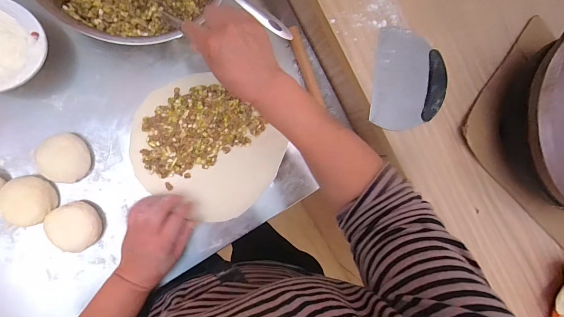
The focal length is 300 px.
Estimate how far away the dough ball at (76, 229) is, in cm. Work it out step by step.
Endpoints: (43, 226), (103, 226)
Real size ≈ 8.5 cm
Apparent size = 103 − 43 = 60 px
Distance = focal length × real size ÷ apparent size = 300 × 8.5 ÷ 60 = 42.5 cm
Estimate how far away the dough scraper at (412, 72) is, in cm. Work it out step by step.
Endpoints: (398, 26), (398, 131)
Real size ≈ 16.2 cm
Apparent size = 131 − 26 = 105 px
Distance = focal length × real size ÷ apparent size = 300 × 16.2 ÷ 105 = 46.3 cm
